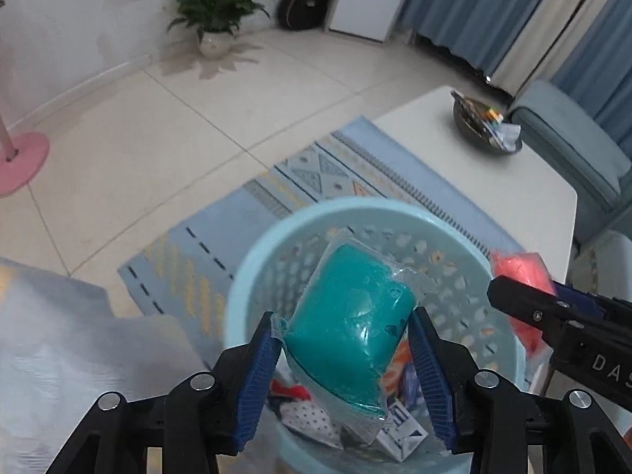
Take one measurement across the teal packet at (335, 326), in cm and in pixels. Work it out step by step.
True size ~ 3.8 cm
Endpoints: (297, 306), (392, 355)
Size in the image = sqrt((392 - 297)**2 + (355 - 306)**2) = 107 px
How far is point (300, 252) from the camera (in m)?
0.302
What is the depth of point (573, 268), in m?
1.322
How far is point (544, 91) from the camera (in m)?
1.516
